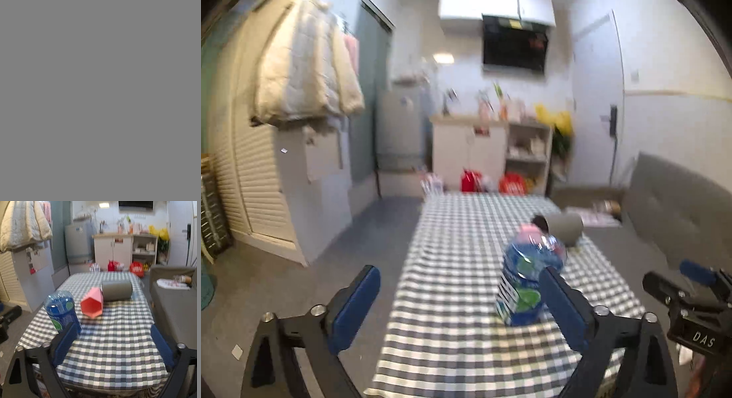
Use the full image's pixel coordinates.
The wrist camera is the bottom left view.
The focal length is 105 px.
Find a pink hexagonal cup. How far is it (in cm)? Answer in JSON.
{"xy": [91, 303], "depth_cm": 29.1}
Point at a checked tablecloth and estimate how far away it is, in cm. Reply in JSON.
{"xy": [114, 343], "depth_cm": 22.6}
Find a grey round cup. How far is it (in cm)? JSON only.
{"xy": [116, 290], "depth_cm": 34.7}
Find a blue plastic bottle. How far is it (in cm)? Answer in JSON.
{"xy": [62, 309], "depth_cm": 19.1}
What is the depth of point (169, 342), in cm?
7.2
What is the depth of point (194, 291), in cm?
81.9
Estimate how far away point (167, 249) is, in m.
1.843
